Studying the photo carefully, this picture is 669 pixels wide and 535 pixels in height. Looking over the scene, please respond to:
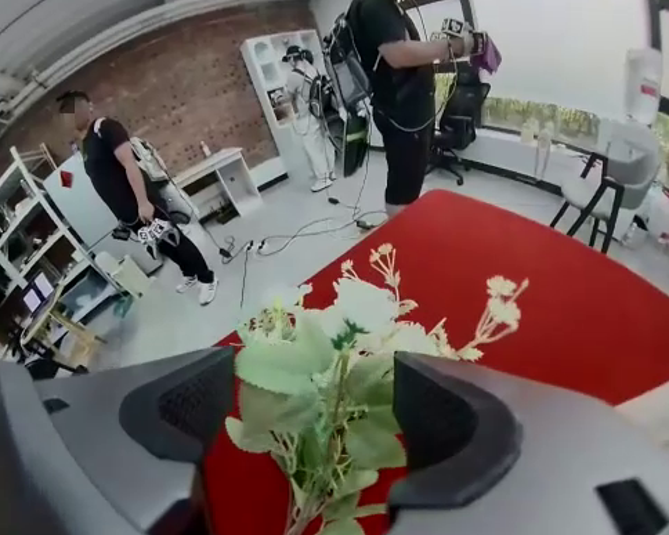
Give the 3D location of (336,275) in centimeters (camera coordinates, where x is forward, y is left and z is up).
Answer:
(28.7, -0.3, -1.1)

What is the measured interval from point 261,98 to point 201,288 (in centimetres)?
243.9

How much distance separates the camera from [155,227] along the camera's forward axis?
94.4cm

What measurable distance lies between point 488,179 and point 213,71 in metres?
3.38

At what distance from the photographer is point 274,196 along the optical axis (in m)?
2.60

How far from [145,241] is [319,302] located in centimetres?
125.8

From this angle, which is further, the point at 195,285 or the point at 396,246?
the point at 195,285

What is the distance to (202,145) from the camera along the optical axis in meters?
2.08

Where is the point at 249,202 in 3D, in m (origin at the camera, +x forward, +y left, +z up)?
(2.438, 1.072, 0.821)

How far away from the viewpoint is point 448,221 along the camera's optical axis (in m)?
0.32

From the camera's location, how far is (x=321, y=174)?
2.40 m

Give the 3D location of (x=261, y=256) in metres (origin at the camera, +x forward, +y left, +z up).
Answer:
(1.733, 0.624, 0.092)

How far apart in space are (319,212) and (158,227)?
4.710ft

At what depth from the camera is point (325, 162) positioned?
2306 mm

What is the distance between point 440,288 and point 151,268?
2804 millimetres

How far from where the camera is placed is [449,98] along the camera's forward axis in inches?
66.59

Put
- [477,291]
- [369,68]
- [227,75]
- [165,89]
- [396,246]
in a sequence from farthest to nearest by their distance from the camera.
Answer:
1. [227,75]
2. [165,89]
3. [369,68]
4. [396,246]
5. [477,291]

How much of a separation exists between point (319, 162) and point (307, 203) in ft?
1.80

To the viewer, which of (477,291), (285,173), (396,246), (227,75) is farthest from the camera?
(285,173)

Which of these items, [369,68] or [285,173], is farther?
[285,173]

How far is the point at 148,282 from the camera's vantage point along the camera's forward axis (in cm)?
181.0

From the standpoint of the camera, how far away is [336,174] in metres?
2.63

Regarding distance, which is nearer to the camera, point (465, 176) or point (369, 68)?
point (369, 68)
